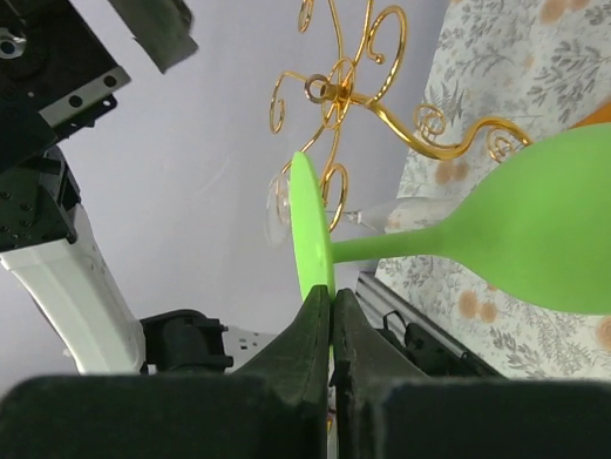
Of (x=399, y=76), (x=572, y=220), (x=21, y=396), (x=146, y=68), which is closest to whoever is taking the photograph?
(x=21, y=396)

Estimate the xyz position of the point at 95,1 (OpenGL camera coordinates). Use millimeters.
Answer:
(-297, 322, -673)

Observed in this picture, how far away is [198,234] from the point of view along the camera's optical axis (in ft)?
2.661

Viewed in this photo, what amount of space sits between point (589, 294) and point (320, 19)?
729mm

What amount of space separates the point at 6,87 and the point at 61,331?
0.242 metres

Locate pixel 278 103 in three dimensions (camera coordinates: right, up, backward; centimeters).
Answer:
(-4.5, 21.2, -78.5)

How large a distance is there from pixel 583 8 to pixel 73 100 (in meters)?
0.572

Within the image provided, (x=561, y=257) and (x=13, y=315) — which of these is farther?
(x=13, y=315)

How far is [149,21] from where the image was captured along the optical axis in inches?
8.05

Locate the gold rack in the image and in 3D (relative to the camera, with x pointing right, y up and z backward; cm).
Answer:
(348, 95), at (3.4, 10.4, -36.0)

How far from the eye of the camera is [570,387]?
3.2cm

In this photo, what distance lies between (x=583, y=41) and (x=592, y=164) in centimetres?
47.5

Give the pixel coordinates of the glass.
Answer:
(590, 230)

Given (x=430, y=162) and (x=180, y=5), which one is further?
(x=430, y=162)

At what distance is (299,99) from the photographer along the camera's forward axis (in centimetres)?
80.4

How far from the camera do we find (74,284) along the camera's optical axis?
1.228ft

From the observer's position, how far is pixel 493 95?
65.2cm

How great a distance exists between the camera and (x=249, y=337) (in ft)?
1.776

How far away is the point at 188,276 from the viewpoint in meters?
0.827
